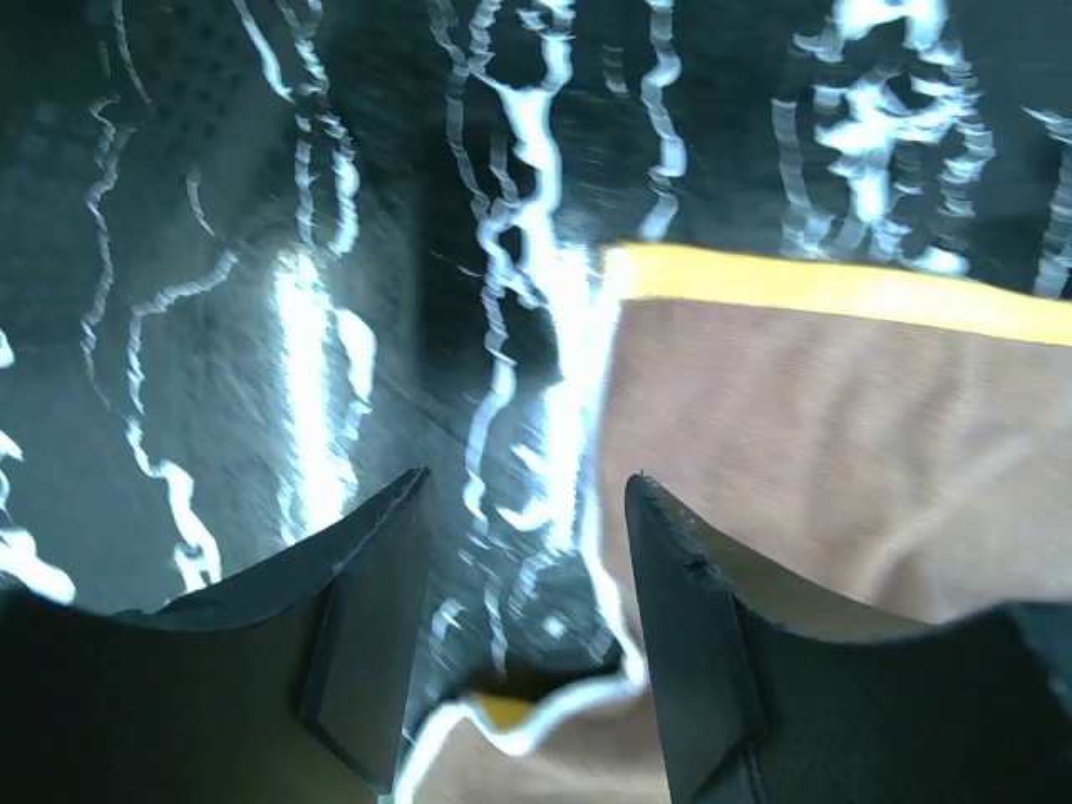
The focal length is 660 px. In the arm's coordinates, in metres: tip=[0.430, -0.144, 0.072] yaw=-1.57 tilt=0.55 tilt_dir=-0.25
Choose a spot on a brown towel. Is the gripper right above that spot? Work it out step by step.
Brown towel: pixel (883, 451)
Going straight down, the gripper lands at: (503, 408)
Gap right in the image: about 0.134 m
Gap up in the image: about -0.020 m
Image right, in the arm's axes = (cos(yaw), sin(yaw)) = (cos(-1.57), sin(-1.57)) = (0.001, -1.000)
Image up, in the arm's axes = (-sin(yaw), cos(yaw)) = (1.000, 0.001)
Move = gap right * image right + gap up * image up = 0.134 * (0.001, -1.000) + (-0.020) * (1.000, 0.001) = (-0.020, -0.134) m
Target = tip + move = (0.430, -0.144) + (-0.020, -0.134) = (0.410, -0.278) m
Length of the move = sqrt((-0.020)^2 + (-0.134)^2) = 0.135 m
Lined up (within 0.02 m)? 0.135 >= 0.02, so no
